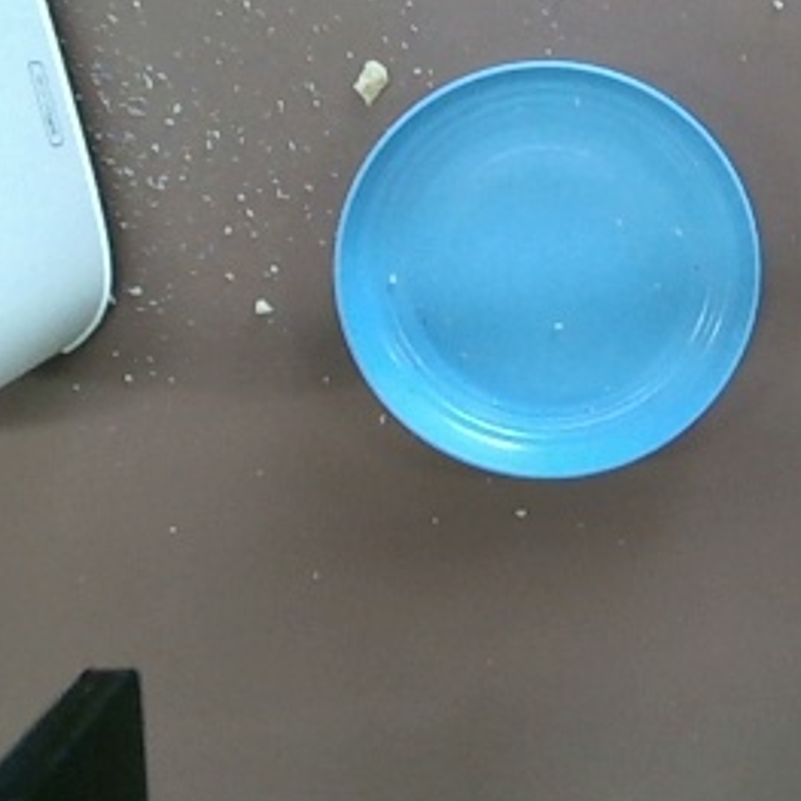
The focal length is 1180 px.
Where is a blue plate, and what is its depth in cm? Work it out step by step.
Position in the image: (549, 266)
Edge pixels: (336, 269), (759, 269)
Size in the image = 759 − 336 = 423 px
Physical size ≈ 19.7 cm
Distance from the camera = focal length × physical size / size in the image = 1180 × 19.7 / 423 = 55.0 cm
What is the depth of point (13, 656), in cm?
60.2
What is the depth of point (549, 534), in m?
0.595
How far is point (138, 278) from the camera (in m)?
0.568
